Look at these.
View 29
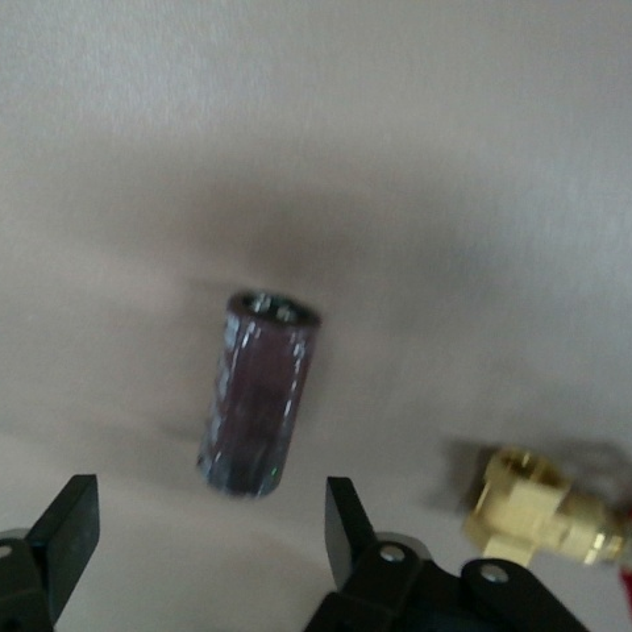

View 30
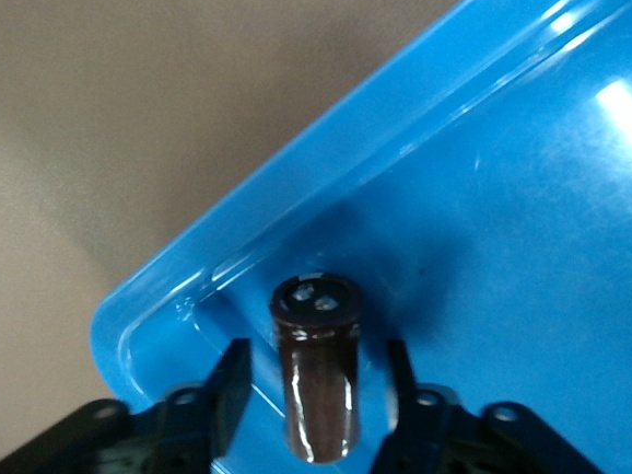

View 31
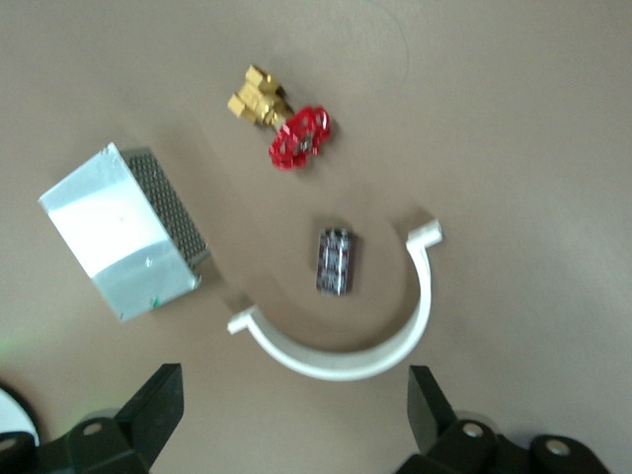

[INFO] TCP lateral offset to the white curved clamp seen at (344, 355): right 1.3 inches
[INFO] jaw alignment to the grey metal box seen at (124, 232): left 6.0 inches, up 2.2 inches
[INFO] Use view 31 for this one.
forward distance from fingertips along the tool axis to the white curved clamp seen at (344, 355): 6.8 inches
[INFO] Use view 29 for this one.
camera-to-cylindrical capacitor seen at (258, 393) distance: 6.2 inches
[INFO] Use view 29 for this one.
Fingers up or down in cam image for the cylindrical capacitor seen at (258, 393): up
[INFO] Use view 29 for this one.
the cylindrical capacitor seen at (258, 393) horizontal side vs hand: right
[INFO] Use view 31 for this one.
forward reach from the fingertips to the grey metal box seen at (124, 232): 6.1 inches
